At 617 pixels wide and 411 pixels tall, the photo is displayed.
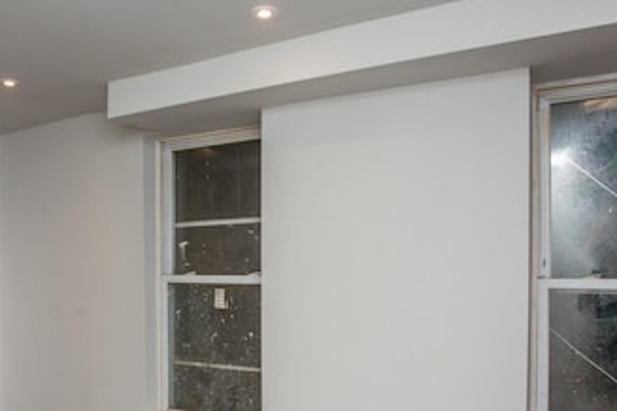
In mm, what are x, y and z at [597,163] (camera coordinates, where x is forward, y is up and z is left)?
(2528, 151, -1159)

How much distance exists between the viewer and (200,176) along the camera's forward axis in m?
3.37

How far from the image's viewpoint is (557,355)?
248cm

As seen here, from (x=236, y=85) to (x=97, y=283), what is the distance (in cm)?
165

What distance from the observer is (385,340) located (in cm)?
247

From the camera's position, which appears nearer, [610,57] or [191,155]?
[610,57]

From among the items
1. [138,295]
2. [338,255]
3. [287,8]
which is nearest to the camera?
[287,8]

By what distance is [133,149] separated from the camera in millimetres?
3336

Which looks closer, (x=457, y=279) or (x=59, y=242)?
(x=457, y=279)

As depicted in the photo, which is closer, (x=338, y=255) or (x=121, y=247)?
(x=338, y=255)

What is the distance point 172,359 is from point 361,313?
1381mm

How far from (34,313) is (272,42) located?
2.53m

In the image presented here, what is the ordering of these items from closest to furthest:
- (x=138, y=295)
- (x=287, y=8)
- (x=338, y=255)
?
(x=287, y=8) → (x=338, y=255) → (x=138, y=295)

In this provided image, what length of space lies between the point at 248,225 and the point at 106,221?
949 mm

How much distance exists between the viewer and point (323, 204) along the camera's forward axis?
2.67 metres

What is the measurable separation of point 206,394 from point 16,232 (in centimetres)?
188

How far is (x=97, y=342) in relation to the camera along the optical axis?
3342 mm

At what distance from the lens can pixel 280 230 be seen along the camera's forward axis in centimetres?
274

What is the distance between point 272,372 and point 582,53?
6.00 feet

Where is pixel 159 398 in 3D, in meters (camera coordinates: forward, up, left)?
(3.20, -1.18, 0.91)

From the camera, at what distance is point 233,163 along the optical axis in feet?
10.7

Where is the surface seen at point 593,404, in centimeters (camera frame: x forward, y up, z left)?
(241, -84, -116)

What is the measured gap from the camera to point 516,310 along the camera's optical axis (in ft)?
7.50
